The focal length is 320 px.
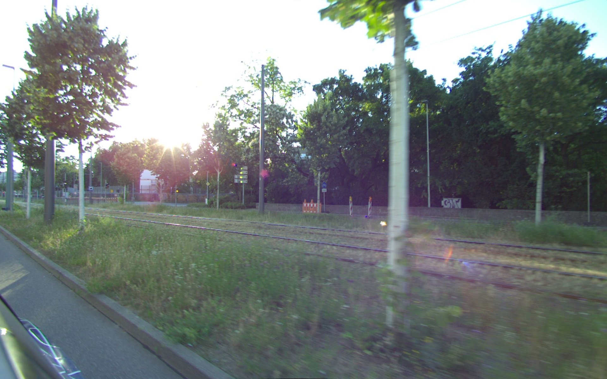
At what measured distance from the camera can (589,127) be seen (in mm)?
10131

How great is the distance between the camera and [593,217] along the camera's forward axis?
1775 cm

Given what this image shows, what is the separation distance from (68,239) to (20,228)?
5.27m

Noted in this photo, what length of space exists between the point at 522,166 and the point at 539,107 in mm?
13028

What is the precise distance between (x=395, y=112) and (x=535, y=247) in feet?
24.8

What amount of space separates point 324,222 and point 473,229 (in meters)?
6.90

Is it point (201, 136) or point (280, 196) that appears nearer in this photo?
point (201, 136)

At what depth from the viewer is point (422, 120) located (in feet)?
95.3

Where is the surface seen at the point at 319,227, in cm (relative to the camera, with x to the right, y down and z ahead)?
(86, 161, 1319)

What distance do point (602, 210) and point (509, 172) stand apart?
500 cm

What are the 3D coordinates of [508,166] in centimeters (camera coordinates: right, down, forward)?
(1406, -145, 2119)

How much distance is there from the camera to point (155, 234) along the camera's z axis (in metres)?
8.69

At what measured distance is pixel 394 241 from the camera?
8.71 meters

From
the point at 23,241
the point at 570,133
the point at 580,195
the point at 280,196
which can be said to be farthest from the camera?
the point at 280,196

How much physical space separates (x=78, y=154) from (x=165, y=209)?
16.2m

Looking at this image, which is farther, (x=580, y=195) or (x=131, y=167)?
(x=131, y=167)

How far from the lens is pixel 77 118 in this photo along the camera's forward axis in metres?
9.31

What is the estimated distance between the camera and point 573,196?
19.5 meters

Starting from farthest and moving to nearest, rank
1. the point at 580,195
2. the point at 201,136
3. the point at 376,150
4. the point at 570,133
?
1. the point at 376,150
2. the point at 201,136
3. the point at 580,195
4. the point at 570,133

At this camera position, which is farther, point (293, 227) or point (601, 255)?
point (293, 227)

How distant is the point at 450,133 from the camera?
997 inches

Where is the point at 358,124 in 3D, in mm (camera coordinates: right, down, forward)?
(5378, -5555, 28320)

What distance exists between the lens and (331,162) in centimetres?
1789
